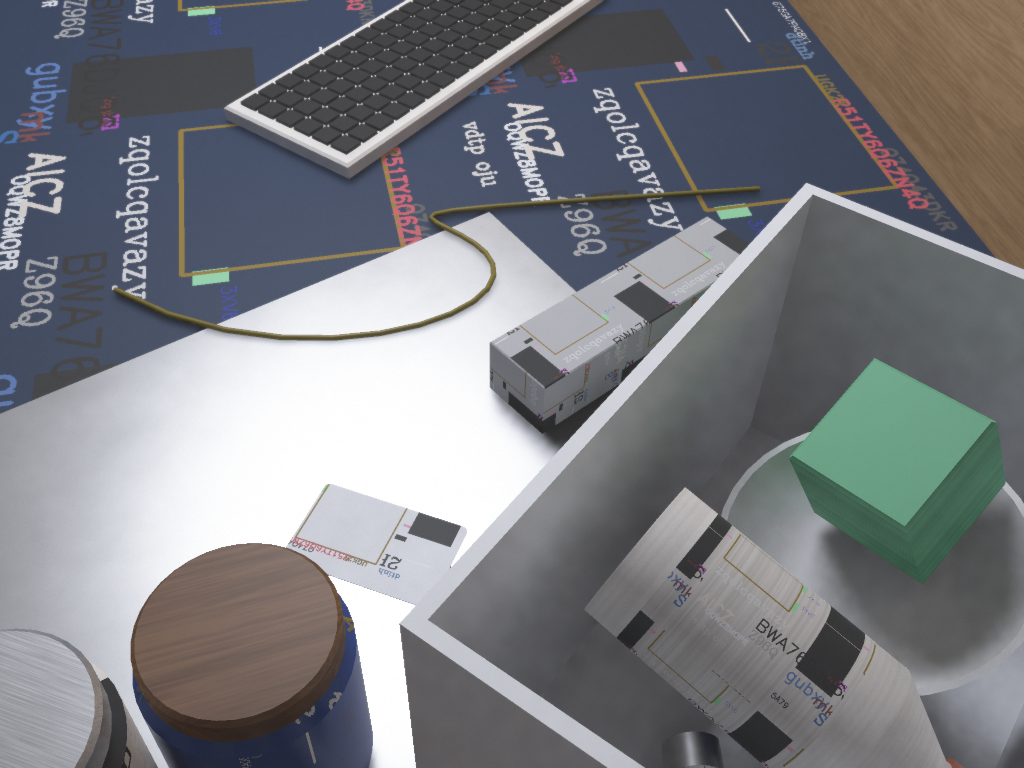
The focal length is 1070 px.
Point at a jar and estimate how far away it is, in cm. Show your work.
Location: (251, 664)
Edge pixels: (130, 655), (359, 655)
Apparent size = 359 − 130 = 229 px
True size ≈ 8.6 cm
Depth = focal length × true size ÷ apparent size = 1070 × 8.6 ÷ 229 = 40.2 cm
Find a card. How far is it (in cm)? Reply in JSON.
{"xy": [377, 543], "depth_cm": 57.1}
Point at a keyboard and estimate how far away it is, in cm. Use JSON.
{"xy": [396, 76], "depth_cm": 86.5}
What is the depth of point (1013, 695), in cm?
51.4
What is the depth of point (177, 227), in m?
0.76
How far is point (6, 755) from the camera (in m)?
0.33
